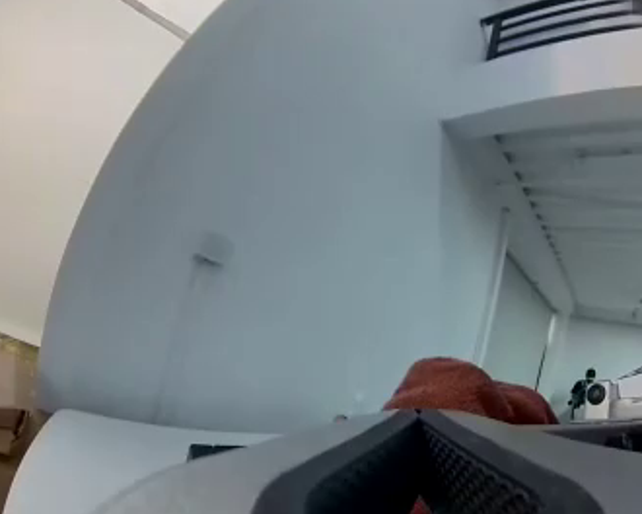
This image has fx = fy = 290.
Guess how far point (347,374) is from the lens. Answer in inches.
45.7 in

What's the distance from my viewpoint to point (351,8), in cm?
107.5 cm

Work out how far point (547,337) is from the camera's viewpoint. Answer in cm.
391.7 cm

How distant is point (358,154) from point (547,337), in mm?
4941 mm

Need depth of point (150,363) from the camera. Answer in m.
0.770 m

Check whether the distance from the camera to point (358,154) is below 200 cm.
Yes

